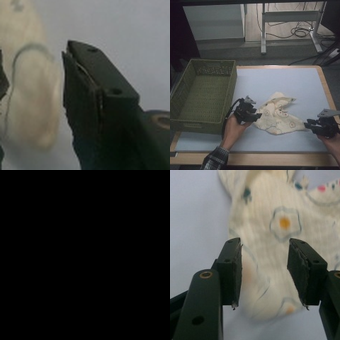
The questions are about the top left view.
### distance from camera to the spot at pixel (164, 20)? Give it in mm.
175 mm

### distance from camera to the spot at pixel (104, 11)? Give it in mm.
174 mm

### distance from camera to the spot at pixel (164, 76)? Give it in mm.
162 mm

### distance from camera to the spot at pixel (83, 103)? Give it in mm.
86 mm

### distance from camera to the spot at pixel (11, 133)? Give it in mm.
138 mm

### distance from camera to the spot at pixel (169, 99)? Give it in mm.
158 mm

